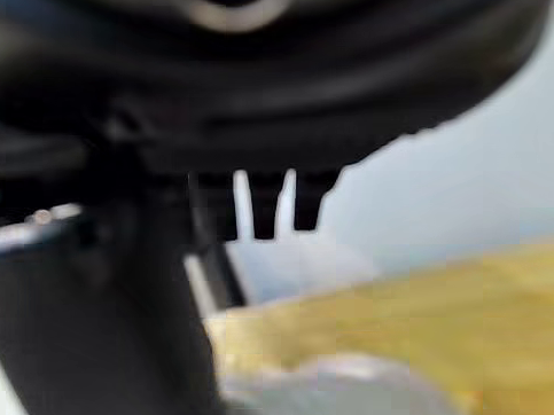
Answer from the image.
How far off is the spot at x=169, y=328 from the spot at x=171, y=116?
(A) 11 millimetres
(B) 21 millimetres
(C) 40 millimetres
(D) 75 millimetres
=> C
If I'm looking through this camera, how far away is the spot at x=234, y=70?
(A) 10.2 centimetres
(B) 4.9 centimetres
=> B
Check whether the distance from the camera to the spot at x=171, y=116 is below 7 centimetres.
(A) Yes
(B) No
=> A
